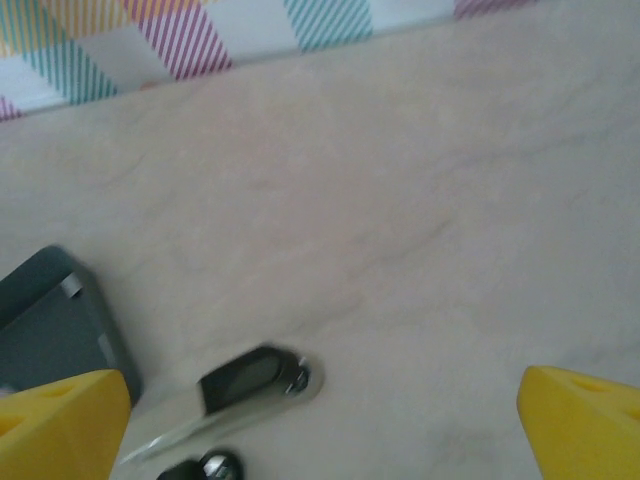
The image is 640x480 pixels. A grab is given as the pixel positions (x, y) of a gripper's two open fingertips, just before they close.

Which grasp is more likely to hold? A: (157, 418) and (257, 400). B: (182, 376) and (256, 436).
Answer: B

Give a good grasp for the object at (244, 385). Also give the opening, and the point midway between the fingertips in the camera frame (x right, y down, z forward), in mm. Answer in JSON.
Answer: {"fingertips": [[200, 370], [241, 438]], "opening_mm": 59, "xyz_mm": [-68, 114, 277]}

